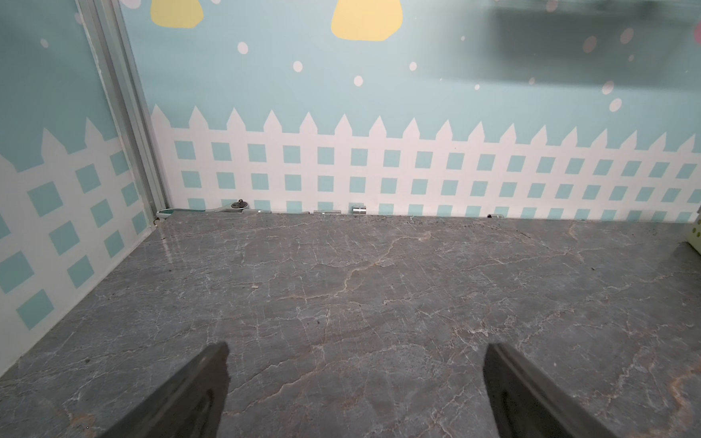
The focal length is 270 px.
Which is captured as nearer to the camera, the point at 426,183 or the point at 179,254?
the point at 179,254

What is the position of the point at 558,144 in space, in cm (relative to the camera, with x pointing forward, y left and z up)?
(49.1, -38.8, 13.0)

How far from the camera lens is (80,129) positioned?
1.147 feet

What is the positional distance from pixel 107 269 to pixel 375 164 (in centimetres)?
44.9

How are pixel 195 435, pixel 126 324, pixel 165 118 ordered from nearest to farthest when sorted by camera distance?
pixel 195 435 → pixel 126 324 → pixel 165 118

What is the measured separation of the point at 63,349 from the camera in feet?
0.823

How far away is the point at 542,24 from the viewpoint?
40.1 centimetres

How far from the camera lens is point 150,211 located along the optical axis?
47.5cm

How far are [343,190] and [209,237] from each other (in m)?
0.238

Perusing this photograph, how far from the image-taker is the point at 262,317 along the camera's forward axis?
291 mm

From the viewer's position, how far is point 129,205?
1.446ft

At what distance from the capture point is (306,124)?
452 millimetres

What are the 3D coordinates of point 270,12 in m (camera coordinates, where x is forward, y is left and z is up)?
(0.378, 0.116, 0.280)

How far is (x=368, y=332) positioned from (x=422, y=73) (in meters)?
0.373

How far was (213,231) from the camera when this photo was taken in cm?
42.0

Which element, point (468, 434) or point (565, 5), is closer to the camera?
point (468, 434)

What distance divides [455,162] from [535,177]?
16.8cm

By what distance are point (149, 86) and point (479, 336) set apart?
22.03 inches

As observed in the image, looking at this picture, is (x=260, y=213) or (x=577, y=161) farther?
(x=577, y=161)

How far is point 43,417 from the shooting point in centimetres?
20.8

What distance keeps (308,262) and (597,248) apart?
18.49 inches

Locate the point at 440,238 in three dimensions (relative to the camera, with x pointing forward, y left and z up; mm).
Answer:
(431, -146, -29)

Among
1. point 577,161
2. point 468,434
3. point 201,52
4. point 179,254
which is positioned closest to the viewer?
point 468,434
